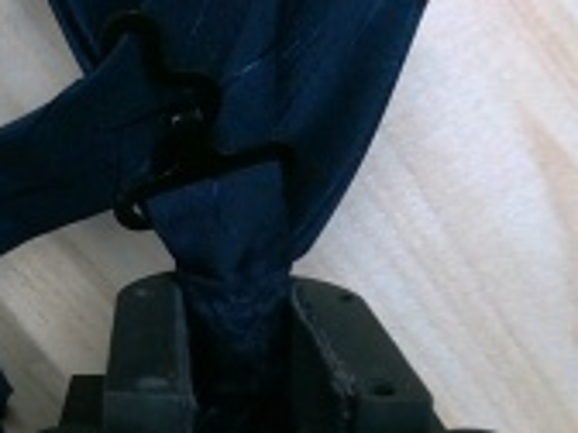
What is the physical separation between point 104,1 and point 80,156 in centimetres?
1.8

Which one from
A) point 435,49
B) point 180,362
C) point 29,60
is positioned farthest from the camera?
point 435,49

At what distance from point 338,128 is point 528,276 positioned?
60 millimetres

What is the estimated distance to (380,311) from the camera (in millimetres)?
130

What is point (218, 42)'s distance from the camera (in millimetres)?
87

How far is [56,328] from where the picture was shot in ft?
0.347

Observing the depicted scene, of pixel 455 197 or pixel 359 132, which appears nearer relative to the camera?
pixel 359 132

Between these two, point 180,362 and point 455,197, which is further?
point 455,197

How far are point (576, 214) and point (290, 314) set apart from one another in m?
0.070

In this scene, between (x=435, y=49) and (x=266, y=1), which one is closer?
(x=266, y=1)

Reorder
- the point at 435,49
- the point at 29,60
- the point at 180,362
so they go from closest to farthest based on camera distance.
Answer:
the point at 180,362 → the point at 29,60 → the point at 435,49

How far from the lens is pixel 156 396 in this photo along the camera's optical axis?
2.81 inches

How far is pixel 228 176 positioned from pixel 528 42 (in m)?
0.072

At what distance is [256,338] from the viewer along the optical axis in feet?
0.305

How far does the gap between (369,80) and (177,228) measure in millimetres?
30

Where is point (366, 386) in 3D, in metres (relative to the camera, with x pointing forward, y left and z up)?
(0.076, -0.008, -0.017)

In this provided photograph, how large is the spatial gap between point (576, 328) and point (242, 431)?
7.6 centimetres

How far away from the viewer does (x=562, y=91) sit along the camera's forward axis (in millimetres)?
140

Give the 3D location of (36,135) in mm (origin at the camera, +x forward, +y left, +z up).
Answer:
(84, 29, 9)

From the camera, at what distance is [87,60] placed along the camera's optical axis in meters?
0.091

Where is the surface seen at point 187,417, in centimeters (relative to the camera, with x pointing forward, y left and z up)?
(7.2, 1.0, -2.0)

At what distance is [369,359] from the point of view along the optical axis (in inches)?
3.20

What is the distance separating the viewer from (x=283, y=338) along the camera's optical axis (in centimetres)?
9.4
